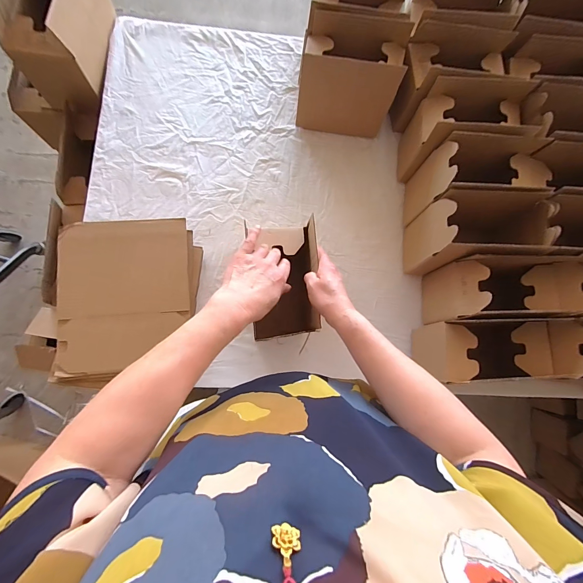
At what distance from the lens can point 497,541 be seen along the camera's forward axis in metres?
0.208

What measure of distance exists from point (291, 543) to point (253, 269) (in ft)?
1.012

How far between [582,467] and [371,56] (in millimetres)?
1514

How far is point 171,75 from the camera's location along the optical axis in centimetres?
72.7

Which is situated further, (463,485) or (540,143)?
(540,143)

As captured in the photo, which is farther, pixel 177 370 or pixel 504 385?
pixel 504 385

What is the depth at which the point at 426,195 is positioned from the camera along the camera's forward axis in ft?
2.014

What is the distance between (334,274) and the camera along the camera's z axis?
1.550 feet

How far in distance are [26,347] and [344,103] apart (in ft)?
2.730

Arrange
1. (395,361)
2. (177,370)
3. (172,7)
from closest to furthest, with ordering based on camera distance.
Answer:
(177,370) → (395,361) → (172,7)

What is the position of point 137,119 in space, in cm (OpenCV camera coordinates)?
(-34.3, -38.3, 69.9)

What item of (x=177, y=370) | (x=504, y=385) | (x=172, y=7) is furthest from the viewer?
(x=172, y=7)

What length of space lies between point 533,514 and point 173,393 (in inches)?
12.48

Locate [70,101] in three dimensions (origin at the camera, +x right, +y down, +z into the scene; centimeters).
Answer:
(-49.5, -42.7, 70.2)

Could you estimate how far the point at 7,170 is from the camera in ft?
4.501

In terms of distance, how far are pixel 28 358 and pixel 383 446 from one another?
2.378ft

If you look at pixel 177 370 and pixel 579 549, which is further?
pixel 177 370

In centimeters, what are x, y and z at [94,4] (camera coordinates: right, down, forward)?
(-40.9, -59.6, 65.0)

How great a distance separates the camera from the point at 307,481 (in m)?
0.222

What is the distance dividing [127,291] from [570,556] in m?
0.653

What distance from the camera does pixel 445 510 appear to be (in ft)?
0.743

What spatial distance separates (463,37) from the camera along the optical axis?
24.02 inches

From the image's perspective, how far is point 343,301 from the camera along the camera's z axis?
1.463ft
